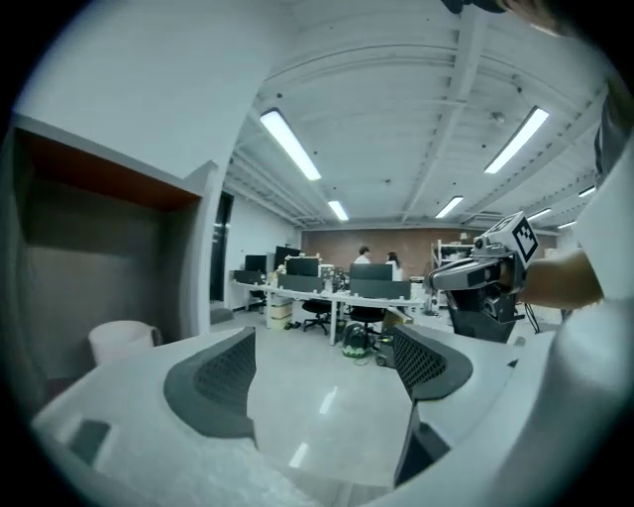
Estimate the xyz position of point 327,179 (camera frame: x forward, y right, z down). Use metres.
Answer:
(2.788, 0.119, -1.467)

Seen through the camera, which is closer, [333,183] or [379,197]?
[333,183]

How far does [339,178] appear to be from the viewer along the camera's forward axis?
273.6 cm

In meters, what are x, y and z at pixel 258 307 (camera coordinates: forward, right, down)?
(3.638, -1.661, 1.418)

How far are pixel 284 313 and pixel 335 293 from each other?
1.098 m

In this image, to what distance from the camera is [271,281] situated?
102.47 inches

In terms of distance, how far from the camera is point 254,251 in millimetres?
3670

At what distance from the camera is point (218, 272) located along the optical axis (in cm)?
283.2

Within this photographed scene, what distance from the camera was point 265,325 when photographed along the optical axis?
102.92 inches

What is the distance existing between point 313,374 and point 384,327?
142.3 cm

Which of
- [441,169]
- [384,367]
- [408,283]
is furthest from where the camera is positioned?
[441,169]

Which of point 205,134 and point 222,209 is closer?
point 205,134

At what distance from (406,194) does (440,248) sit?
1.884 metres

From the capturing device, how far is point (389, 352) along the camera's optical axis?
1448 millimetres

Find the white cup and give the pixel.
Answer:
(121,343)

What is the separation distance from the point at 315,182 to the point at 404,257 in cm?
355.5

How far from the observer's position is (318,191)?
9.417 ft

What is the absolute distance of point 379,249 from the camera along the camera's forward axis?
15.444ft
